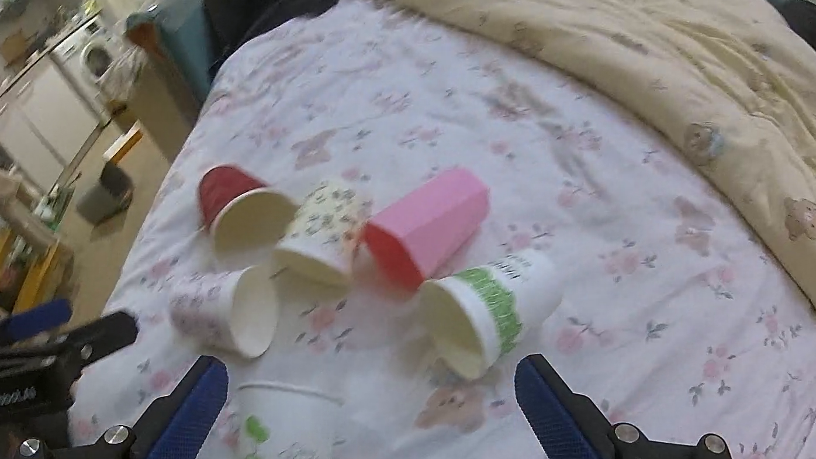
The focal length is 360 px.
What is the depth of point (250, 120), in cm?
47.5
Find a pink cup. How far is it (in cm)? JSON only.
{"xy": [412, 236], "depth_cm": 24.8}
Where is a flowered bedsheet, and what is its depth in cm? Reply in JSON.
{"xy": [597, 189], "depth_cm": 29.6}
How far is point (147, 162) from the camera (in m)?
1.490
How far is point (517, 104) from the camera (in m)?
0.392
